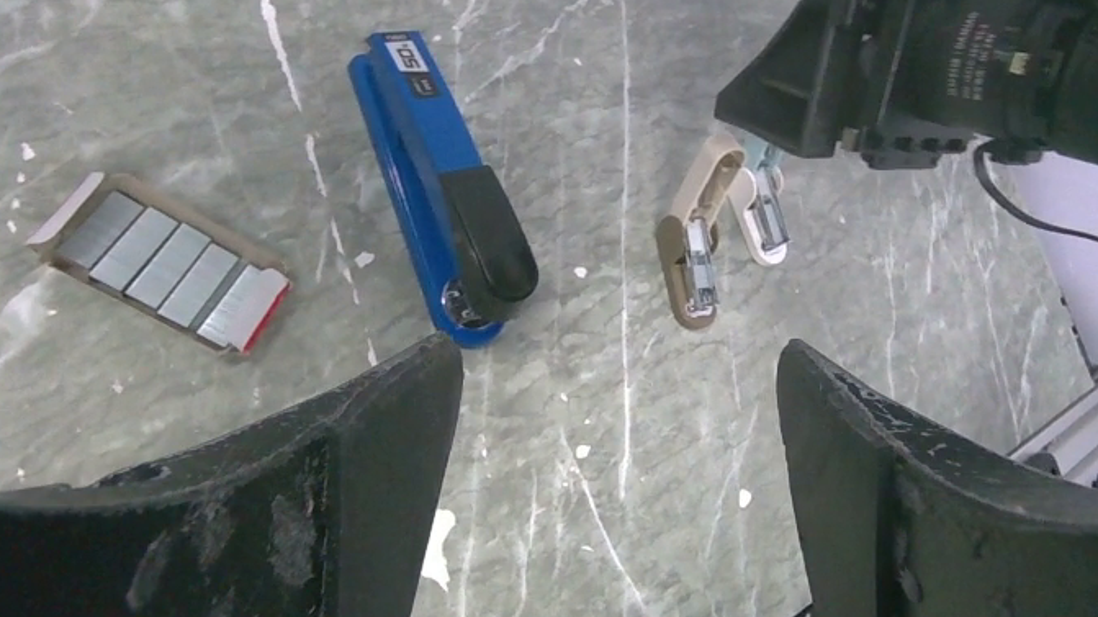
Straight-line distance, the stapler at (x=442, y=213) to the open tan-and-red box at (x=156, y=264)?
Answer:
around 11.2cm
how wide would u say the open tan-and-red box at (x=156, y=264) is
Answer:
around 4.6cm
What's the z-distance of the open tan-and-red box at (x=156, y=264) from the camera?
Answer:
around 27.7cm
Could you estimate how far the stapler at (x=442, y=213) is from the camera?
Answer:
around 30.3cm
